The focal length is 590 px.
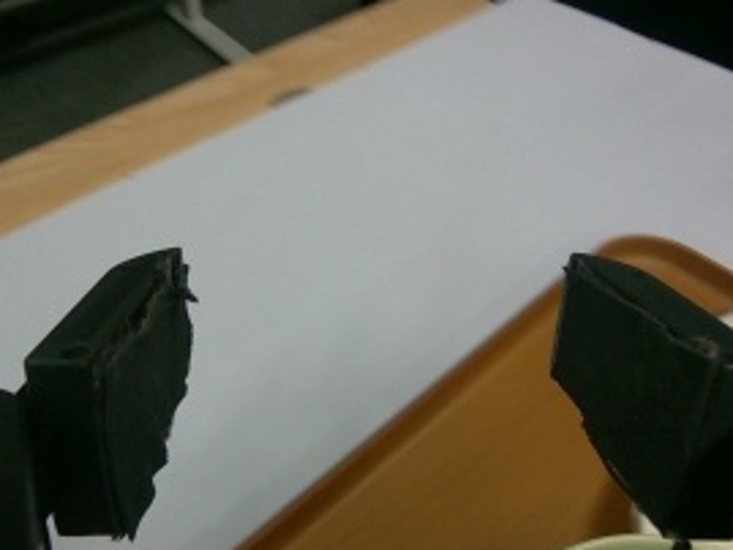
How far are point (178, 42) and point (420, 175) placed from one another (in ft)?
4.985

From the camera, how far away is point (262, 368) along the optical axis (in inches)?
10.72

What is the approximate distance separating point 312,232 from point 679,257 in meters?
0.195

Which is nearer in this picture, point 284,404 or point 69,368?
point 69,368

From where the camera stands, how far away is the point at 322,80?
18.59 inches

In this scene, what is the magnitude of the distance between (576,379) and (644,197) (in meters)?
0.303

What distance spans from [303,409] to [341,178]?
0.159 metres

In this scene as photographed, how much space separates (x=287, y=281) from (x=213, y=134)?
16.8 cm

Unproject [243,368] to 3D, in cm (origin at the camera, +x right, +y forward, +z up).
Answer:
(-5.7, 27.2, -4.4)

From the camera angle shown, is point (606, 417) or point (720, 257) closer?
point (606, 417)

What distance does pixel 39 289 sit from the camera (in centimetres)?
29.5

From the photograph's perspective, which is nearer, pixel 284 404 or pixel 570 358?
pixel 570 358

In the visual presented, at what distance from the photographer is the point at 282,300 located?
11.78 inches

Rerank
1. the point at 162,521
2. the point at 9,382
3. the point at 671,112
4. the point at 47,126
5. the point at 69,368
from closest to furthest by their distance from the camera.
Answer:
the point at 69,368 < the point at 162,521 < the point at 9,382 < the point at 671,112 < the point at 47,126

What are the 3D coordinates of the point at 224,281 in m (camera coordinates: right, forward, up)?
(-0.075, 0.305, -0.004)

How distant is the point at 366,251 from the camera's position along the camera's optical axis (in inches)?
12.80

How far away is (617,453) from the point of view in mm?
89

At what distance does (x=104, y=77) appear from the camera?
151.1 cm

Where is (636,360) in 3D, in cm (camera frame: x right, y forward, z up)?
(3.7, 8.4, -1.2)

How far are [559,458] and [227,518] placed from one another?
0.136 metres

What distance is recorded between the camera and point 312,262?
317 mm

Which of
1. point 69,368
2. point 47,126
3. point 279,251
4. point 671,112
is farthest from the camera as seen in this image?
point 47,126

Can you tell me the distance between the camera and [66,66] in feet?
5.065
